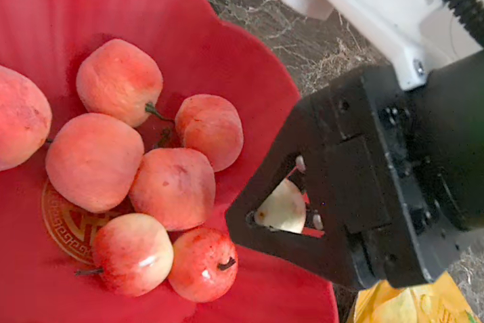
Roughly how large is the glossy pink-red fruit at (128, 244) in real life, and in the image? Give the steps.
True span ≈ 3.4 cm
Endpoints: (117, 217), (148, 291)
Apparent span = √((148 − 117)² + (291 − 217)²) = 80 px
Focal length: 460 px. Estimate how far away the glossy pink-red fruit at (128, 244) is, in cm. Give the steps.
Depth = focal length × true span ÷ apparent span = 460 × 3.4 ÷ 80 = 19.6 cm
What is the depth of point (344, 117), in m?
0.142
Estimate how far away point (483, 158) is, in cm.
14.1
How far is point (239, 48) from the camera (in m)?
0.286
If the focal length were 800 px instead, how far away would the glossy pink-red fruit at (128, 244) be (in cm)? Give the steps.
Depth = focal length × true span ÷ apparent span = 800 × 3.4 ÷ 80 = 34.0 cm
